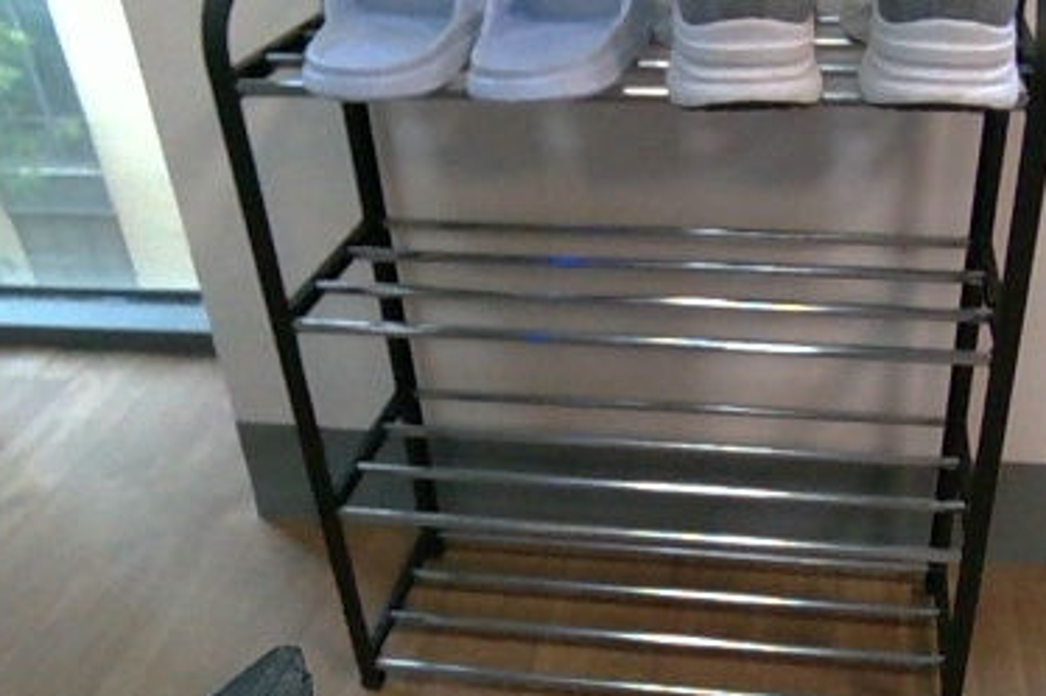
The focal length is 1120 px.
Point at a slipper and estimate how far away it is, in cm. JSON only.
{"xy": [398, 6], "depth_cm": 71.9}
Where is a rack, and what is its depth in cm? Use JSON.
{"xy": [535, 591], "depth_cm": 105.3}
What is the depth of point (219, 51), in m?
0.705
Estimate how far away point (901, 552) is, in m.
1.009
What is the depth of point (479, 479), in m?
1.089
